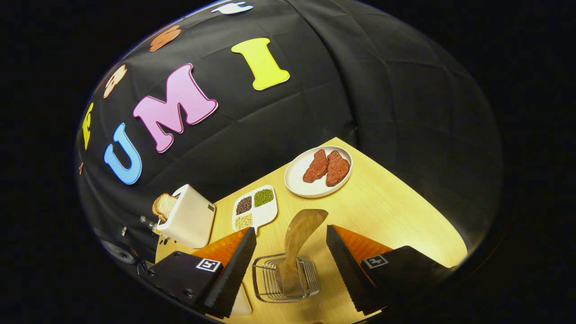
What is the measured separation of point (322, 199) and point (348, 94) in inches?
24.96

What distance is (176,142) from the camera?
0.455m

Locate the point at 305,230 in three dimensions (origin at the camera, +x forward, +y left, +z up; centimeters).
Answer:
(10.9, -1.4, -6.2)

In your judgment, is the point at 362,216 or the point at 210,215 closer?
the point at 362,216

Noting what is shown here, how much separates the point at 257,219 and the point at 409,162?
824 millimetres

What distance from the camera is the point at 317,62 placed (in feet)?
1.672

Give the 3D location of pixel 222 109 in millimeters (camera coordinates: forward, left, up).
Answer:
(479, 261, 249)

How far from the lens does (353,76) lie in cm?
52.4

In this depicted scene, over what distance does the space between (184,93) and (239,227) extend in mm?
585

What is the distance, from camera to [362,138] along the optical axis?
0.742 m

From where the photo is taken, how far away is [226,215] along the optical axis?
0.437 metres

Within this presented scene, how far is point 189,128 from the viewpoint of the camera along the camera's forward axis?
45.8 cm

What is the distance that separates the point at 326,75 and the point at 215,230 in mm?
872

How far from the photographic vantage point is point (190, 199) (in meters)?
0.390

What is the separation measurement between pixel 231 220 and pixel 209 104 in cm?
48.7

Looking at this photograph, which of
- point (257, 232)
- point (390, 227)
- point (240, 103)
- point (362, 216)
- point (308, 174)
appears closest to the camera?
point (390, 227)

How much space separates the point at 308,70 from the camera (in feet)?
1.707

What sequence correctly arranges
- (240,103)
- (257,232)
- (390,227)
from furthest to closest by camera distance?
(240,103) → (257,232) → (390,227)

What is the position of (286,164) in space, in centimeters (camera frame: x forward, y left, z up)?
(52.8, 0.8, 0.2)

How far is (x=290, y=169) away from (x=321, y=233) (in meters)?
0.249

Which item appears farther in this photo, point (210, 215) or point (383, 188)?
point (210, 215)

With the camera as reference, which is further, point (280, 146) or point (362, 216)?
point (280, 146)

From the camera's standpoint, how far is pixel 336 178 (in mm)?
332
